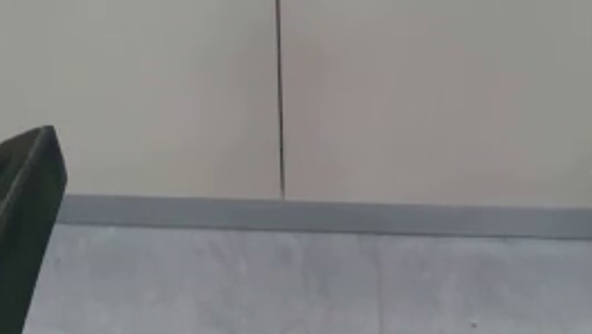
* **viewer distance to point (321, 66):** 31.0 inches
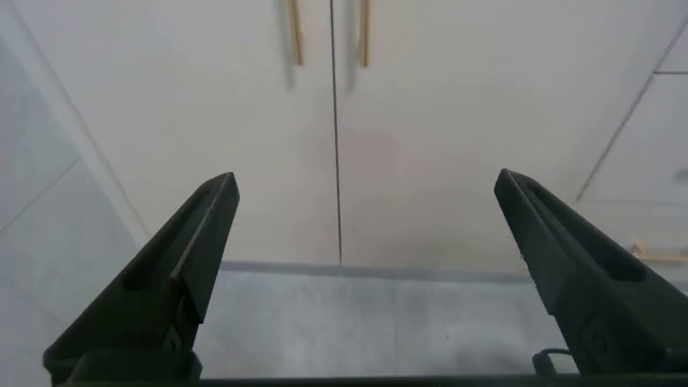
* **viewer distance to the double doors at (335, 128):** 21.3 inches
